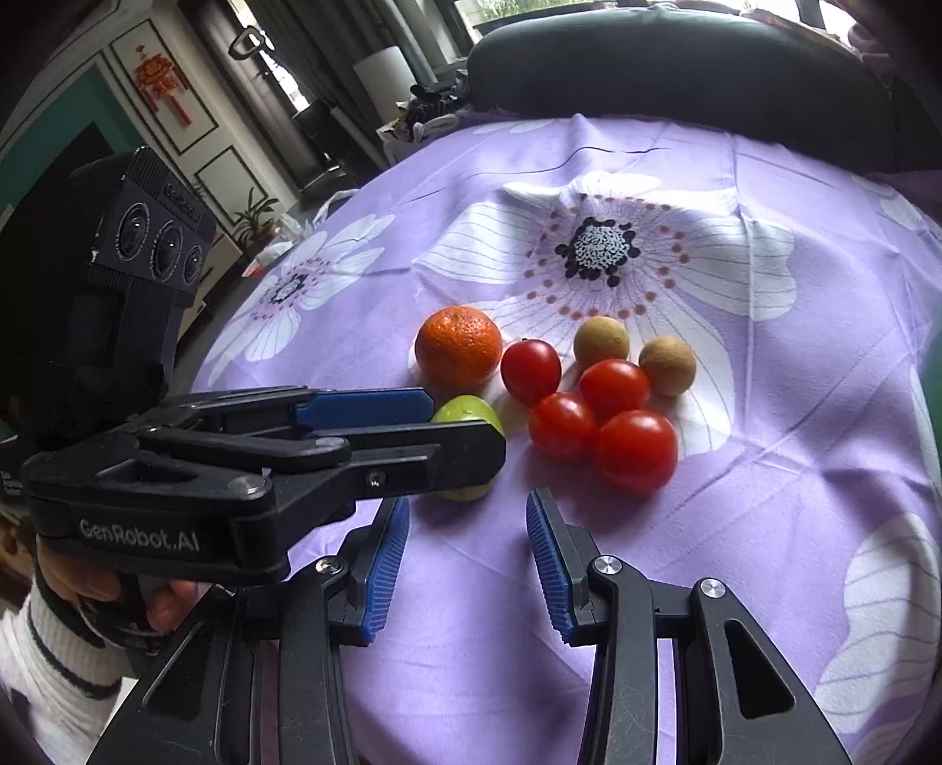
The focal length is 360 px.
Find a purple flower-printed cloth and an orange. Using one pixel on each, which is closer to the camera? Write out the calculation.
Purple flower-printed cloth: at (780, 442), depth ≈ 10.6 cm
Orange: at (459, 343), depth ≈ 16.0 cm
Compare the depths: 10.6 < 16.0
Closer to the camera: purple flower-printed cloth
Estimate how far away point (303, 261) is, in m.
0.37
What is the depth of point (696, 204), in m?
0.17
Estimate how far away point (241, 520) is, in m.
0.05
